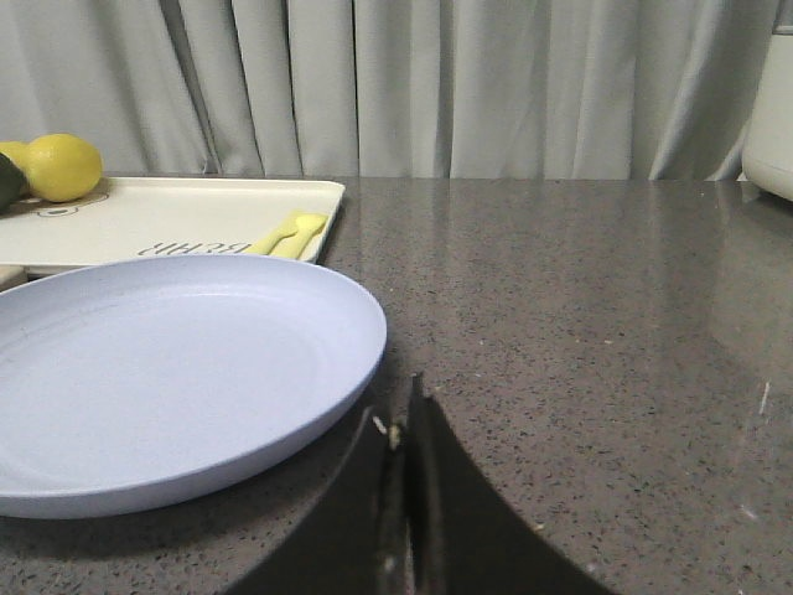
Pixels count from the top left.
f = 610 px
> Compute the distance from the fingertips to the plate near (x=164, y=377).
Roughly 230 mm
